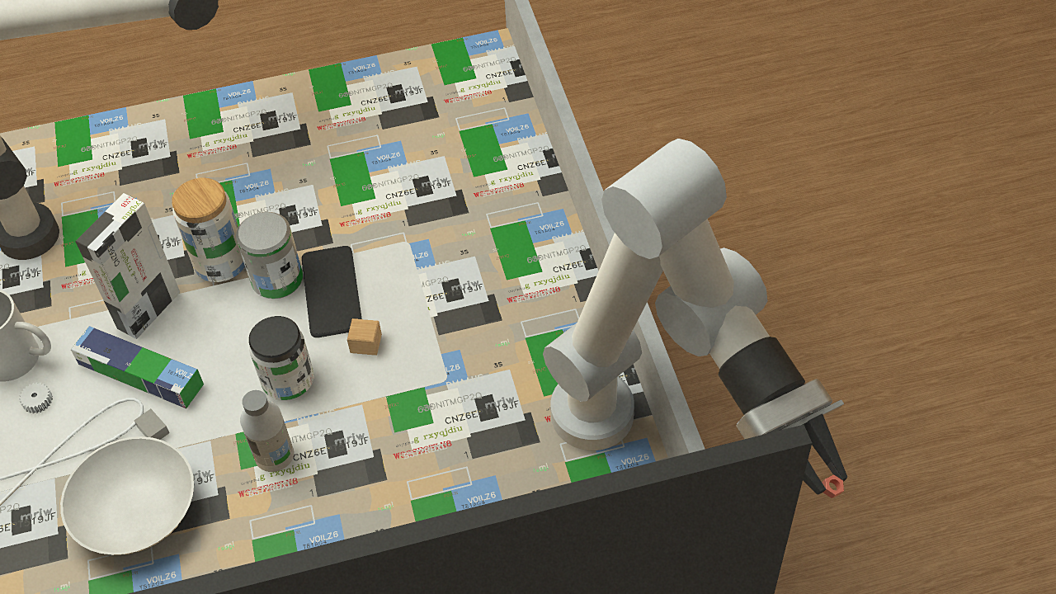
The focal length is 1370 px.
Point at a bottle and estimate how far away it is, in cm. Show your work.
Position in the image: (266, 432)
Opposite edges: (245, 438), (285, 423)
Size in pixels = √((285 - 245)² + (438 - 423)²) = 43 px
Physical size ≈ 5.1 cm
Distance = focal length × physical size / size in pixels = 1370 × 5.1 / 43 = 162.5 cm
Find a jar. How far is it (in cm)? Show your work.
Position in the image: (208, 228)
Opposite edges: (192, 179), (225, 279)
Size in pixels = √((225 - 192)² + (279 - 179)²) = 105 px
Physical size ≈ 15.4 cm
Distance = focal length × physical size / size in pixels = 1370 × 15.4 / 105 = 200.9 cm
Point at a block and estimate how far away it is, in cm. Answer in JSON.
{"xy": [151, 425], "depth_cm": 179.4}
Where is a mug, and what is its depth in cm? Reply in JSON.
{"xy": [17, 341], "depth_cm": 183.0}
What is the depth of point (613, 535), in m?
1.256
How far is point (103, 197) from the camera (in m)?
2.061
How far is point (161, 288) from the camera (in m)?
1.902
